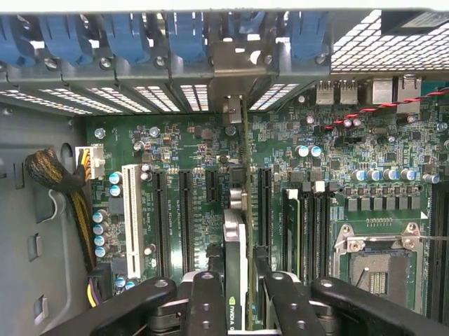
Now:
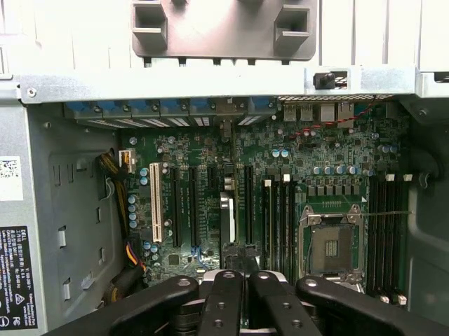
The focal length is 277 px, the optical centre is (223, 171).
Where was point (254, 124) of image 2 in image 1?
[272, 110]
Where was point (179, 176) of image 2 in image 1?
[165, 183]
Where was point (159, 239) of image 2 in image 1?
[137, 274]
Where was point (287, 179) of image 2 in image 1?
[322, 188]
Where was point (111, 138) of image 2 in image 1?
[66, 129]
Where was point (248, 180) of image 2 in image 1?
[263, 189]
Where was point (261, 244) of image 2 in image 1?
hidden
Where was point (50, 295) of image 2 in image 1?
out of view
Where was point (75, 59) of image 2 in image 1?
hidden
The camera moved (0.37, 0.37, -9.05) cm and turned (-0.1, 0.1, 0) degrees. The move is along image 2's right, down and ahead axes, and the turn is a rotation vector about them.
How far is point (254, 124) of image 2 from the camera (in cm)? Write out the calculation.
Same point in image 1: (272, 110)
Lens distortion: small
With the camera's turn undone = (272, 110) rotated by (0.1, -0.1, 0) degrees = (272, 110)
Shift in x = 272 - 254 = 18 px
Pixels from centre = 272 - 223 = 49 px
Depth = (focal length * move right - pixels from centre * move ahead) / shift = (277 * 0.37 - 49 * (-9.05)) / 18 = (102.49 - (-443.45)) / 18 = 545.94 / 18 = 30.3 cm
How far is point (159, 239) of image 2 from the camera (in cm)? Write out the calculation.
Same point in image 1: (137, 274)
Lens distortion: small
With the camera's turn undone = (137, 274) rotated by (0.1, -0.1, 0) degrees = (137, 274)
Shift in y = 274 - 239 = 35 px
Pixels from centre = 274 - 171 = 103 px
Depth = (focal length * move down - pixels from centre * move ahead) / shift = (277 * 0.37 - 103 * (-9.05)) / 35 = (102.49 - (-932.15)) / 35 = 1034.64 / 35 = 29.6 cm
